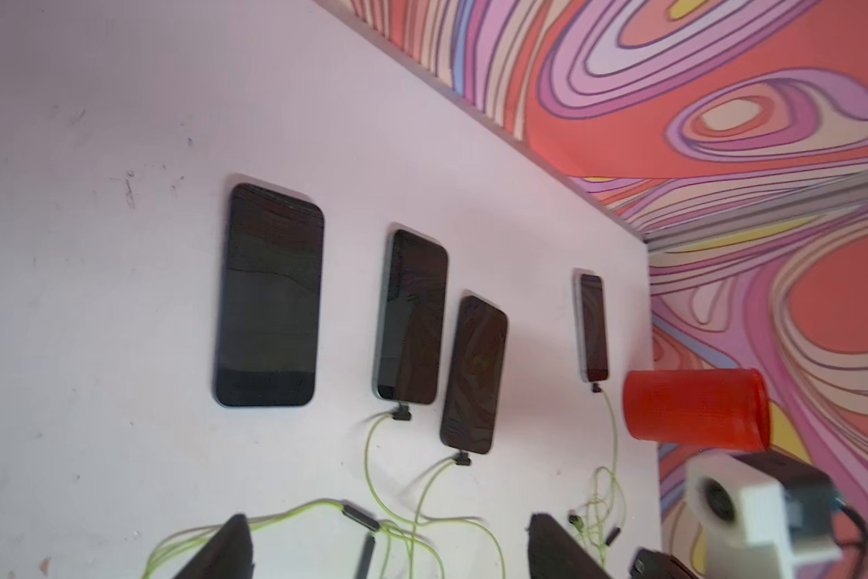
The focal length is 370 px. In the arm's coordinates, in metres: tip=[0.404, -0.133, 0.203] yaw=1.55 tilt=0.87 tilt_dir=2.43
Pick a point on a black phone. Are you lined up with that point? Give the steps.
Black phone: pixel (470, 410)
Going straight down, the gripper lands at: (216, 450)
Offset right in the picture ~ 0.239 m
Offset up in the picture ~ 0.016 m
Picture right, in the arm's axes = (cos(yaw), sin(yaw)) = (cos(1.55), sin(1.55)) = (0.021, 1.000)
Picture up, in the arm's axes = (-sin(yaw), cos(yaw)) = (-1.000, 0.021)
Move = offset right * picture right + offset up * picture up = 0.239 * (0.021, 1.000) + 0.016 * (-1.000, 0.021) = (-0.011, 0.239) m
Goal = tip + move = (0.404, -0.133) + (-0.011, 0.239) = (0.393, 0.106) m
Distance to move = sqrt((-0.011)**2 + 0.239**2) = 0.239 m
Lined up (within 0.02 m)? 0.239 >= 0.02, so no
